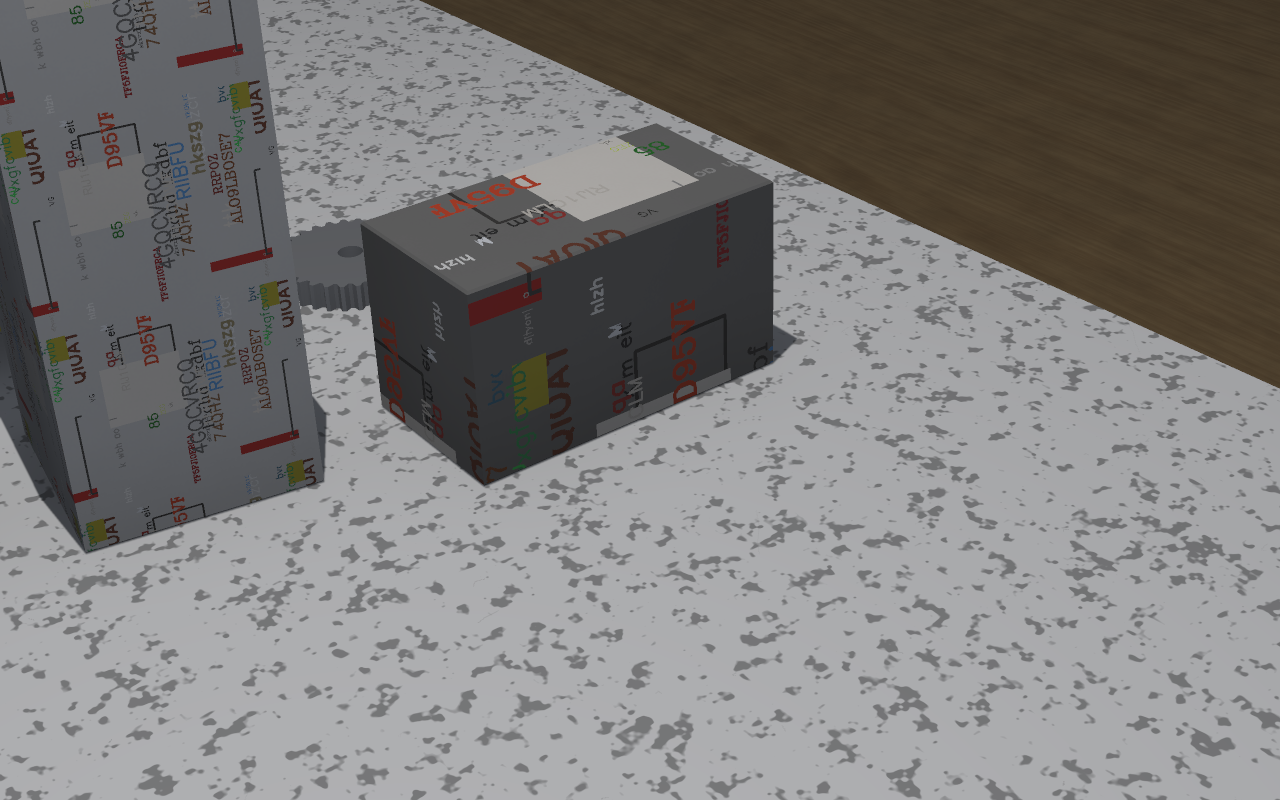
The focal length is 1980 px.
need width of the box located at (x=570, y=297)
(Unit: cm) Leave out the unit.
Answer:
9
Compute the depth of the box located at (x=570, y=297) in camera coordinates. (Unit: cm) Leave out the unit.
Answer:
60
What length does the box located at (x=570, y=297) have (cm)? Leave out the unit.
Answer:
13
